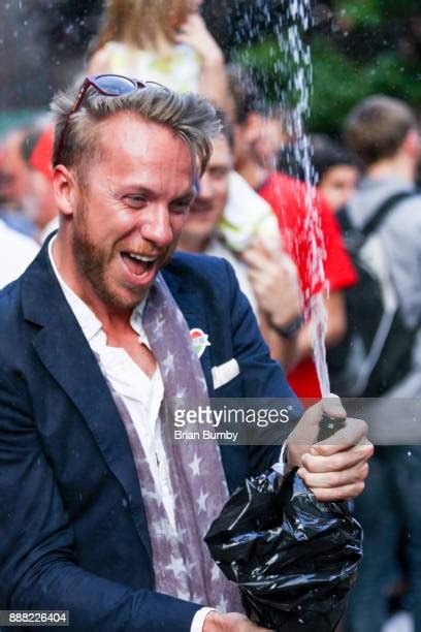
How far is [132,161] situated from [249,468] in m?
0.59

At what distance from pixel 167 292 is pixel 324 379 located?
1.45 feet

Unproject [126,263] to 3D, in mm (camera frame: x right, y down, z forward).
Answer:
(-138, -86, 1935)

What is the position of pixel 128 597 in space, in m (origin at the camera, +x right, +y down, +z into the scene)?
(-0.13, 0.43, 1.81)

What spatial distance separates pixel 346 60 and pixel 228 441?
876mm

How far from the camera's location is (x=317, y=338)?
2.53m

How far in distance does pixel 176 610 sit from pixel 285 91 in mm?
1176

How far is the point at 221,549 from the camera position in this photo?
5.86 ft

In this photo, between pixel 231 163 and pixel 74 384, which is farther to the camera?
pixel 231 163

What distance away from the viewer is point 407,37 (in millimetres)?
2457

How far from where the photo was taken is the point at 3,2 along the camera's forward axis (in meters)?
2.38

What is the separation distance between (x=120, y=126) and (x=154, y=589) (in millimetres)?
762

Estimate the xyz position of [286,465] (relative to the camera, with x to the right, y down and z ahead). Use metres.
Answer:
(0.12, 0.24, 1.86)

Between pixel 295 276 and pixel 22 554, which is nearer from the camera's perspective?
pixel 22 554

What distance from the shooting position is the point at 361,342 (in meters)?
2.58

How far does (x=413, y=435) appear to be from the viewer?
2404 millimetres

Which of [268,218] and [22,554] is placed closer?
[22,554]

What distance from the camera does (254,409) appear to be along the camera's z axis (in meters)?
2.10

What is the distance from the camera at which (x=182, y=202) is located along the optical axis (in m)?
1.97

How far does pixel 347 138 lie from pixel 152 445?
94cm

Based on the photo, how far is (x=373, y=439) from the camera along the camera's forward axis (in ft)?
7.78
